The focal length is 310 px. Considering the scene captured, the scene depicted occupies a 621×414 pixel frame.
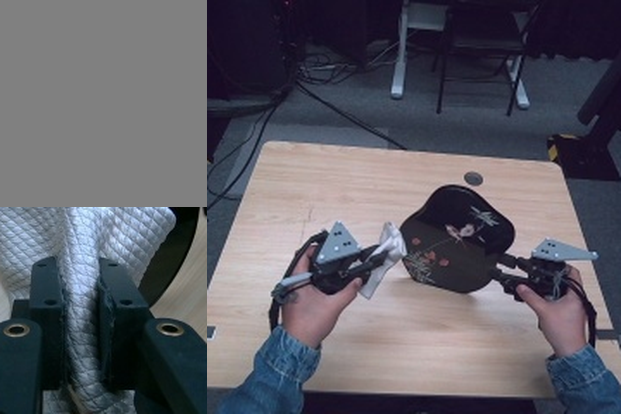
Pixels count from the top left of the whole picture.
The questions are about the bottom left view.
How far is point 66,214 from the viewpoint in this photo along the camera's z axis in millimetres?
106

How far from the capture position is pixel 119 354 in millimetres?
87

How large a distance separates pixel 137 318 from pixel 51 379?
1.16 inches

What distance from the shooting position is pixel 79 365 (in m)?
0.093

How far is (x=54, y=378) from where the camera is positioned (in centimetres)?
8.7

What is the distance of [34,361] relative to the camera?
0.207 ft

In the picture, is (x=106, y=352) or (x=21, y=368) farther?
(x=106, y=352)

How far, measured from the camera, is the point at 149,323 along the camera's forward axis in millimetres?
81

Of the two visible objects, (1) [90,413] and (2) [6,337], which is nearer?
(2) [6,337]

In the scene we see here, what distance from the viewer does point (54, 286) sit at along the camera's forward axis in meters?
0.091

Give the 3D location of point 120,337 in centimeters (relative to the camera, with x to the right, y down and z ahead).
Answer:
(0.4, 0.7, 8.5)

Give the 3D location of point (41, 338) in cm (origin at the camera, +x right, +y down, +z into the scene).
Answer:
(-1.5, 0.7, 7.1)

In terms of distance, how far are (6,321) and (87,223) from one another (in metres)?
0.049

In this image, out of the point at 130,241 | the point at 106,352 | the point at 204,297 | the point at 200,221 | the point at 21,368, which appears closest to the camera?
the point at 21,368

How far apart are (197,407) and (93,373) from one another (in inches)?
1.62

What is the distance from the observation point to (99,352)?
0.315 ft

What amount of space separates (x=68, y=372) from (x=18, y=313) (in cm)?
2.4

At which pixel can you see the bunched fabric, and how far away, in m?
(79, 249), 0.103 m
